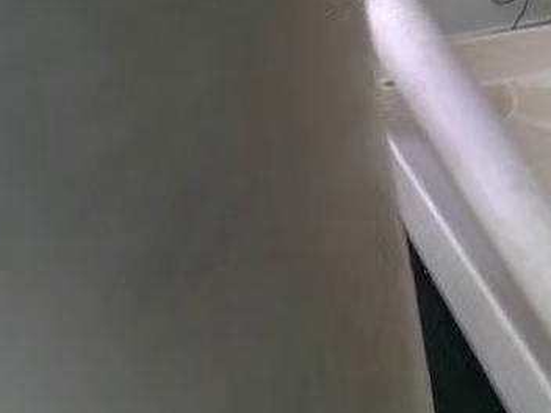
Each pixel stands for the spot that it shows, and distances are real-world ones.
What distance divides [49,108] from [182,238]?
0.016m

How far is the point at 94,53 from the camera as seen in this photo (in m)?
0.052

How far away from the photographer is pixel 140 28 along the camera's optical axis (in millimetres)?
53

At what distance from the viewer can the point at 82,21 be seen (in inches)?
2.03

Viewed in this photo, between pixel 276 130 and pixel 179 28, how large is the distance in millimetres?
13

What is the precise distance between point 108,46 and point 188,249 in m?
0.019

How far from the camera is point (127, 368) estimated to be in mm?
59

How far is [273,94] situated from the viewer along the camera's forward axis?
0.061 m

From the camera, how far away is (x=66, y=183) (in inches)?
2.15

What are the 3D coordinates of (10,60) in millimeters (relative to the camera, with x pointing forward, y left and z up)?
(51, 21, 12)

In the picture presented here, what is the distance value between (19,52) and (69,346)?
1.00 inches

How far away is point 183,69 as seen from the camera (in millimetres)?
56

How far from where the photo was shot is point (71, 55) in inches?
2.05

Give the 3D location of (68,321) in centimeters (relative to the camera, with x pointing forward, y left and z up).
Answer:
(5.7, 1.8, -1.0)

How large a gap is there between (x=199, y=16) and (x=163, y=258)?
0.022 meters

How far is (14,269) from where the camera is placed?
2.20 inches

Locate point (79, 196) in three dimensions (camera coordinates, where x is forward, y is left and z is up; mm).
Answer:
(55, 16, 1)

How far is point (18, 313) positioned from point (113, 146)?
0.016m
